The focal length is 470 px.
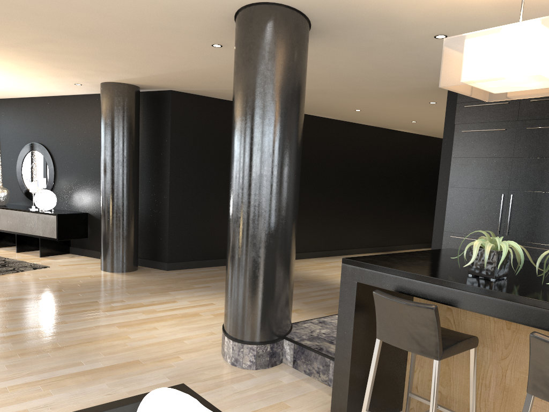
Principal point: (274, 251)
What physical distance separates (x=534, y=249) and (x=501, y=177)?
33.0 inches

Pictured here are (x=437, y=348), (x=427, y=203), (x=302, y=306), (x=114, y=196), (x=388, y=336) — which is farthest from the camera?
(x=427, y=203)

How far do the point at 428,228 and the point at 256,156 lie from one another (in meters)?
9.28

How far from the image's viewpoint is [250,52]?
11.3ft

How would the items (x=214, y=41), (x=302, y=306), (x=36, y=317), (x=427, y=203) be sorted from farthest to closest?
(x=427, y=203), (x=302, y=306), (x=36, y=317), (x=214, y=41)

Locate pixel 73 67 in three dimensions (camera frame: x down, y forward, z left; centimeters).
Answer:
(-228, 587, 249)

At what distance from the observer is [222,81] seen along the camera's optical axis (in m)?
6.23

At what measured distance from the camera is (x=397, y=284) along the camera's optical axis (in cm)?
249

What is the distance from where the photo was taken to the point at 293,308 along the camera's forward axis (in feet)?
18.5

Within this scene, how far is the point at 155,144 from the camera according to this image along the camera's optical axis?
7.28 meters

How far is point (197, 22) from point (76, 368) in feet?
9.55

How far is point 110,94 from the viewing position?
6699 mm

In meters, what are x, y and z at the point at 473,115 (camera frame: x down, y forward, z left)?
(-1.52, 5.31, -2.23)

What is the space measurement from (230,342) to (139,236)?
4346 mm

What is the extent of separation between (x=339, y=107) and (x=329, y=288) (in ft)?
10.1

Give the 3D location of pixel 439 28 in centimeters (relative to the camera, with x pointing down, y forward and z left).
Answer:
(-174, 370, -129)

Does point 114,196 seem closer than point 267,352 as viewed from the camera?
No

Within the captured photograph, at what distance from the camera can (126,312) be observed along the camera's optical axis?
16.8 ft

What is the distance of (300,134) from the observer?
3774 millimetres

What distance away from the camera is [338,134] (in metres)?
9.37

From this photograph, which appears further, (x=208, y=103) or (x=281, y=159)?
(x=208, y=103)

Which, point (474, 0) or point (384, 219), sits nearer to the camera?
point (474, 0)

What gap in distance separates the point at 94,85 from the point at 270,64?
456 cm
